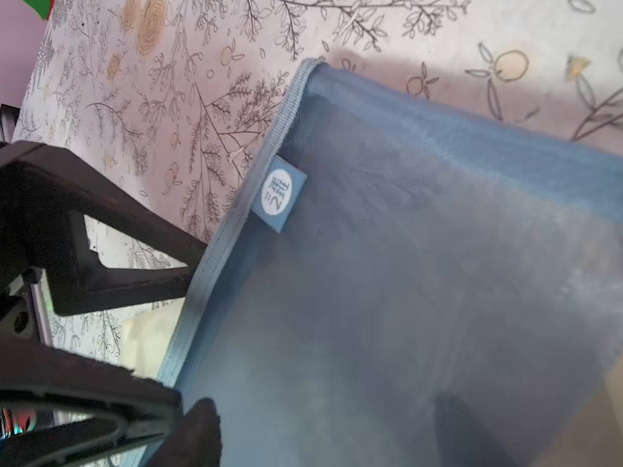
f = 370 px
required lateral move for the small round label	left
fingertips to the small round label along approach axis	7cm
